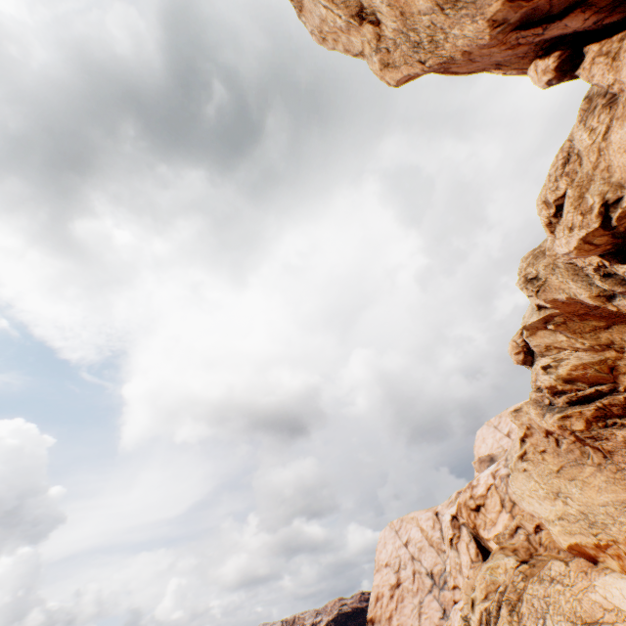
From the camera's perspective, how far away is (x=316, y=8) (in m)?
18.0

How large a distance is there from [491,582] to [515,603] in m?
3.91

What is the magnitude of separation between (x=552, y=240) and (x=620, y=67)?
12.2m

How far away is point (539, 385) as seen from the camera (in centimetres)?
3050

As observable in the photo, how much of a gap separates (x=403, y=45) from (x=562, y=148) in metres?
9.46

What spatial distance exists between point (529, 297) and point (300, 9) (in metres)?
26.1

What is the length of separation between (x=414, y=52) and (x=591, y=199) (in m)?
10.7

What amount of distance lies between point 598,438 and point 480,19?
108ft

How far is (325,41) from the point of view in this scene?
793 inches

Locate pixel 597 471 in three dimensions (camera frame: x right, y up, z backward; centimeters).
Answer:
(2738, -1531, -3016)

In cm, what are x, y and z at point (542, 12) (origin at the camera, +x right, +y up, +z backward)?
(769, 1009, -1050)

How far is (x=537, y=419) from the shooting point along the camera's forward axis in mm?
33625

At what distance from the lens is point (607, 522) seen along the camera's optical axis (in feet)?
95.3

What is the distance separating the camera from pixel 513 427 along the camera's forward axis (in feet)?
252

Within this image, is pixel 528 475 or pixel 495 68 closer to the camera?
pixel 495 68

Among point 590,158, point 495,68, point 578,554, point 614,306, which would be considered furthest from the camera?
point 578,554

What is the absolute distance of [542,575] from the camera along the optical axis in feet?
114

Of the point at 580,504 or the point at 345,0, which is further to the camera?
the point at 580,504

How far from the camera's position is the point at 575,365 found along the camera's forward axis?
25969mm

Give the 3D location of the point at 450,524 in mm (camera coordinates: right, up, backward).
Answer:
(27688, -42666, -63062)

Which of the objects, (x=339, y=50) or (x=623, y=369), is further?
(x=623, y=369)

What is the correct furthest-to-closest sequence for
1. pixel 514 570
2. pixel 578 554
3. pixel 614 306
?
1. pixel 514 570
2. pixel 578 554
3. pixel 614 306

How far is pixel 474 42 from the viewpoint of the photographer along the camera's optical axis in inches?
476
